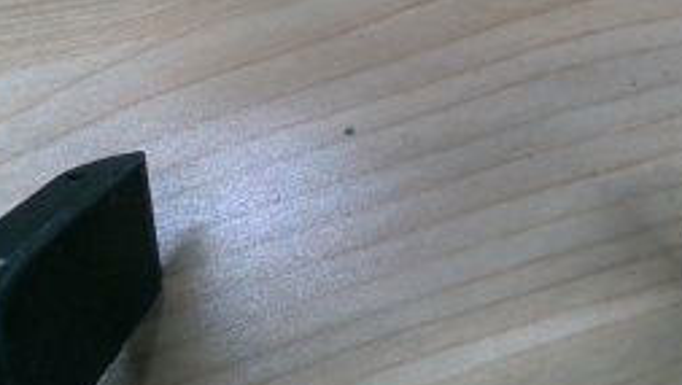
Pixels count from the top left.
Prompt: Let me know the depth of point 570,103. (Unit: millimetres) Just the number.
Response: 146

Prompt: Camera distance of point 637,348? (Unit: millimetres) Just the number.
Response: 122

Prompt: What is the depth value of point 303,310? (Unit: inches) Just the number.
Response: 4.9

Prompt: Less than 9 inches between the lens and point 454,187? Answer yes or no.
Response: Yes.

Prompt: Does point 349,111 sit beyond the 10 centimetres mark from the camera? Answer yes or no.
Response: Yes.

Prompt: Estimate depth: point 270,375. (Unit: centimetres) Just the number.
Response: 11.9

